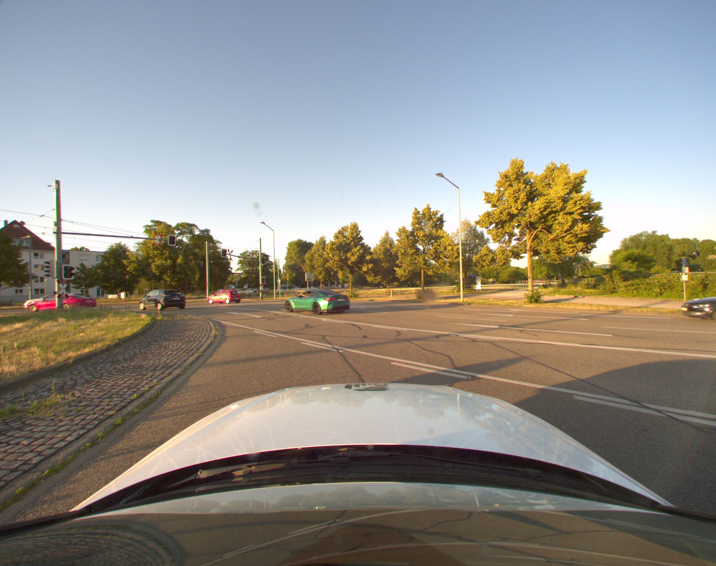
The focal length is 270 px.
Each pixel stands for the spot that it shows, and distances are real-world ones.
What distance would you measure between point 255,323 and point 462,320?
28.9ft

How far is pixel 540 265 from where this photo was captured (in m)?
43.5

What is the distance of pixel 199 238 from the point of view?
48484 mm

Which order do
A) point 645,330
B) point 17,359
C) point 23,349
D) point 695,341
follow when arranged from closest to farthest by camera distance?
1. point 17,359
2. point 23,349
3. point 695,341
4. point 645,330

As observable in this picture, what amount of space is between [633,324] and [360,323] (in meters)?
10.2

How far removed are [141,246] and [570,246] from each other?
2159 inches

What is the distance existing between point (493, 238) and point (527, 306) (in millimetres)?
5962

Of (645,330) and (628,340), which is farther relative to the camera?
(645,330)

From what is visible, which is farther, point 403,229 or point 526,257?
point 403,229

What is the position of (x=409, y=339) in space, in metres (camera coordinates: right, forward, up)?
(1.31, 7.55, -1.60)

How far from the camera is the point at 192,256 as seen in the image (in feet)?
145

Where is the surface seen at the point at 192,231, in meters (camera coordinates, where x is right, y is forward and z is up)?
(-29.75, 46.68, 8.59)

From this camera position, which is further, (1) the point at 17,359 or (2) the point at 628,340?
(2) the point at 628,340

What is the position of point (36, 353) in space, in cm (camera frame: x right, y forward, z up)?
(-695, 569, -151)

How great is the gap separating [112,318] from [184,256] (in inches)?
1322

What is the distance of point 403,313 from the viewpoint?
14798 mm

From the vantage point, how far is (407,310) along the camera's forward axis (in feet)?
53.5

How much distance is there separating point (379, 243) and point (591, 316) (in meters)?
30.2

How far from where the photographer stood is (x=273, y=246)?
3755cm

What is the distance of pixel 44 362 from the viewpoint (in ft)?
16.1

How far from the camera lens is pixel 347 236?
32.6 m

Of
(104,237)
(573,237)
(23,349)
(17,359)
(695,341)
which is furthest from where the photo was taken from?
(104,237)

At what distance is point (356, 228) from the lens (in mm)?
33464
